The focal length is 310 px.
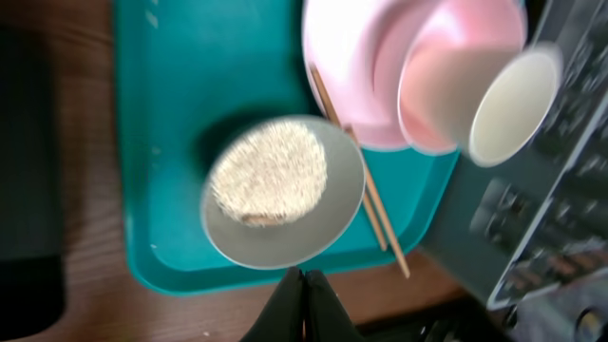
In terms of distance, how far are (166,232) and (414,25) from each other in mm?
236

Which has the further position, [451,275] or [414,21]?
[451,275]

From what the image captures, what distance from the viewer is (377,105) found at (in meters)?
0.254

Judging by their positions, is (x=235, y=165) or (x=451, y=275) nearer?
(x=235, y=165)

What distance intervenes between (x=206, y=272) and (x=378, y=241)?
0.186 metres

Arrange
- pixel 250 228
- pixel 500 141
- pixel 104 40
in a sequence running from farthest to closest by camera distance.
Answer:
pixel 250 228 > pixel 500 141 > pixel 104 40

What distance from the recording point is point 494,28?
23.8 centimetres

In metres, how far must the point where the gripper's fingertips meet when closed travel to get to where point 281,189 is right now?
0.154

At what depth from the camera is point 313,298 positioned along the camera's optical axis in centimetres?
7.1

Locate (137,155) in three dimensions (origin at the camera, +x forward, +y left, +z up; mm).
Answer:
(202, 111, 11)

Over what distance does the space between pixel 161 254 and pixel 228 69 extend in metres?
0.155

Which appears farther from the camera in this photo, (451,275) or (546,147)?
(451,275)

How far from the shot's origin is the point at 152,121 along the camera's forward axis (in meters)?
0.201

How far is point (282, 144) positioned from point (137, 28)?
11.5 cm

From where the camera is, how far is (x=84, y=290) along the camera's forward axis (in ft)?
0.768

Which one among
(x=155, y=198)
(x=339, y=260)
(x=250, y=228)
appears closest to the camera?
(x=155, y=198)

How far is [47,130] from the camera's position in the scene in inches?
7.06

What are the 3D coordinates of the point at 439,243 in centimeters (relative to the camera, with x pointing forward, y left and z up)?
(35.7, -15.6, -8.3)

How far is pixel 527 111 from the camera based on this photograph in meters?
0.197

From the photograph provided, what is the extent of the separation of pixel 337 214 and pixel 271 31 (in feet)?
0.477

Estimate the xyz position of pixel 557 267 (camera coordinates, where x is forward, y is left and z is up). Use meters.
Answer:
(0.381, -0.314, -0.119)

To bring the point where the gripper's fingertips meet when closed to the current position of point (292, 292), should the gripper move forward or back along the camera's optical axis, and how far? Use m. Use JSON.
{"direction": "back", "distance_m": 0.021}

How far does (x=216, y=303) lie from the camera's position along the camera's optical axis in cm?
29.5

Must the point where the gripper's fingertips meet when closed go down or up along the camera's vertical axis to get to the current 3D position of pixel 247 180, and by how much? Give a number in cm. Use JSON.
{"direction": "up", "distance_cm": 2.7}

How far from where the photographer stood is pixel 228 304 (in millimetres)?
302

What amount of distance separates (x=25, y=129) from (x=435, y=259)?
390 mm

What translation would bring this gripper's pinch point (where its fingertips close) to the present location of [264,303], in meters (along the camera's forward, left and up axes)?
(0.228, 0.042, -0.104)
